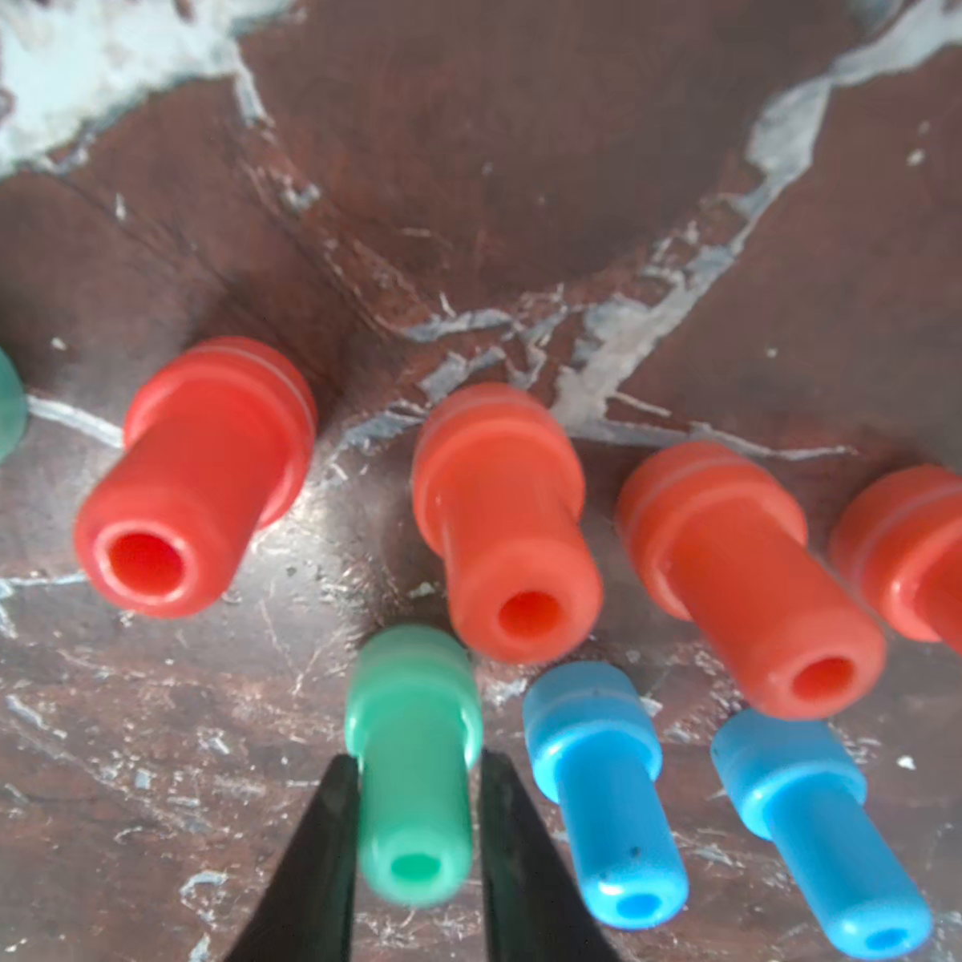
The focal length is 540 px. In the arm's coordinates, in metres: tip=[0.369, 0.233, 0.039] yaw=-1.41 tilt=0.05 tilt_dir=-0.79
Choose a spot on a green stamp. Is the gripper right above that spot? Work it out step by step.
Green stamp: at (415, 775)
Spot straight below the gripper: (420, 780)
Offset right in the picture ≈ -0.002 m
Offset up in the picture ≈ 0.009 m
Picture right, in the arm's axes = (cos(yaw), sin(yaw)) = (cos(-1.41), sin(-1.41)) = (0.160, -0.987)
Picture up, in the arm's axes = (-sin(yaw), cos(yaw)) = (0.987, 0.160)
Move = offset right × picture right + offset up × picture up = -0.002 × (0.160, -0.987) + 0.009 × (0.987, 0.160) = (0.009, 0.003) m
Goal = tip + move = (0.369, 0.233) + (0.009, 0.003) = (0.378, 0.236) m
Distance to move = √(0.009² + 0.003²) = 0.009 m
Lined up (within 0.02 m)? 0.009 < 0.02, so yes
